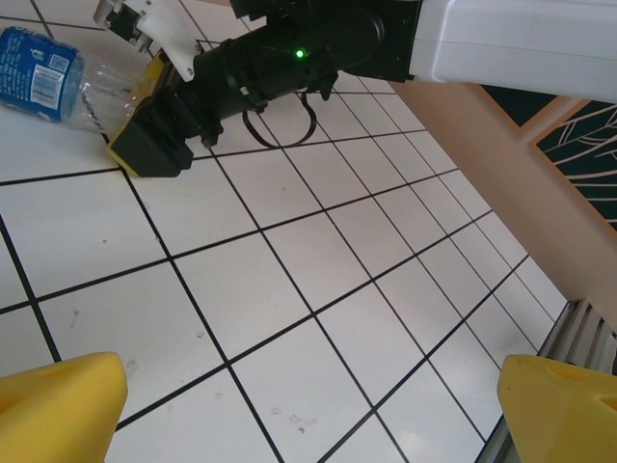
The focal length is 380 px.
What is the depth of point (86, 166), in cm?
32.9
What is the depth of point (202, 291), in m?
0.320
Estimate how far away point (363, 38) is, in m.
0.247
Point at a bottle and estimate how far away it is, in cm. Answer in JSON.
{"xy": [61, 84], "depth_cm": 29.8}
